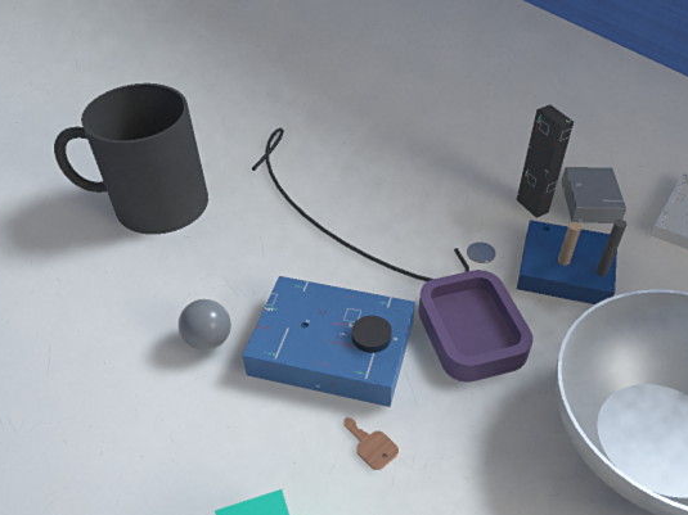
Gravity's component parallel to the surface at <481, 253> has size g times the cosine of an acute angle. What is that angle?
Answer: about 90 deg
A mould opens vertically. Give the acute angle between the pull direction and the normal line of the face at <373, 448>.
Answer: about 0 deg
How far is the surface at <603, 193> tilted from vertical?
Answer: about 90 deg
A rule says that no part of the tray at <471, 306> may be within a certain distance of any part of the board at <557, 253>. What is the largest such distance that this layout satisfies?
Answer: about 0.8 inches
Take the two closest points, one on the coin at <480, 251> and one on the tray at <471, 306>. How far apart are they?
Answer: about 1.1 inches
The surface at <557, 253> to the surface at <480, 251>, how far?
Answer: about 2.6 inches
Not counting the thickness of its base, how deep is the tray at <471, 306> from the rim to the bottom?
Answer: about 0.5 inches
